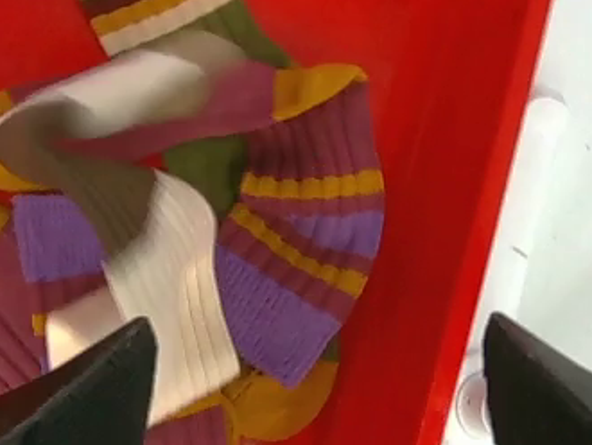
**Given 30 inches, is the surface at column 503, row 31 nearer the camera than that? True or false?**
true

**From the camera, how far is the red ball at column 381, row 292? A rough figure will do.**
I can't find the red ball in this picture.

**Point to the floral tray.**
I can't find the floral tray in this picture.

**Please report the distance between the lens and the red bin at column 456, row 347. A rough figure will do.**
13 inches

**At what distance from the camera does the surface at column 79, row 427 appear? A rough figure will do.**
4 inches

